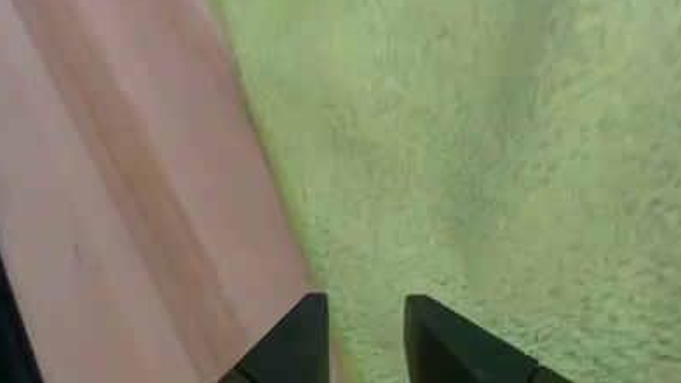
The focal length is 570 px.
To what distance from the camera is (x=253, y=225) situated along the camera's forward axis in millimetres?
185

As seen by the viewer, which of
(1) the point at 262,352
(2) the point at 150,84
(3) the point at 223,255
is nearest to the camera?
(1) the point at 262,352

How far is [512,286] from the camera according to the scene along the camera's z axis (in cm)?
14.6

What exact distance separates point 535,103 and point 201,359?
0.429ft

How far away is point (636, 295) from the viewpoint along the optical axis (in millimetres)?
132

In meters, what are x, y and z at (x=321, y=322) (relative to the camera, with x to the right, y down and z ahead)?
(-0.003, 0.021, 0.091)

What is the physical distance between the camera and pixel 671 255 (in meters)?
0.130

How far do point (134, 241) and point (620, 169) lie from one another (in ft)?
0.531

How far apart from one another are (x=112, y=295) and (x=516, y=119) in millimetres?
156

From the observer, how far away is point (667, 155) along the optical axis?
0.440 feet

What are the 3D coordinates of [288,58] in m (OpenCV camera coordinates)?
(-0.017, -0.043, 0.187)

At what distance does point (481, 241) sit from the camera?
15.1cm

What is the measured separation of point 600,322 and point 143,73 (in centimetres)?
17.8

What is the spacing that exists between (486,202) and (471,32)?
0.048m

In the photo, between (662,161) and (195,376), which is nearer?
(662,161)

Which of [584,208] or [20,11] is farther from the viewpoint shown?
[20,11]

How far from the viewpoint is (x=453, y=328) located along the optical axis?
0.089 m

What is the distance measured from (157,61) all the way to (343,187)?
96mm

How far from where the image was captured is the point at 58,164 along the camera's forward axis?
0.235 meters

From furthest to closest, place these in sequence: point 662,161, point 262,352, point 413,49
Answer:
1. point 413,49
2. point 662,161
3. point 262,352

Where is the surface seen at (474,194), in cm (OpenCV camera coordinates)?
(3.6, 0.1, 15.3)

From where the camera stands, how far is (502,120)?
0.153 metres

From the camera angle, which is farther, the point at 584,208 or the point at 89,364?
the point at 89,364
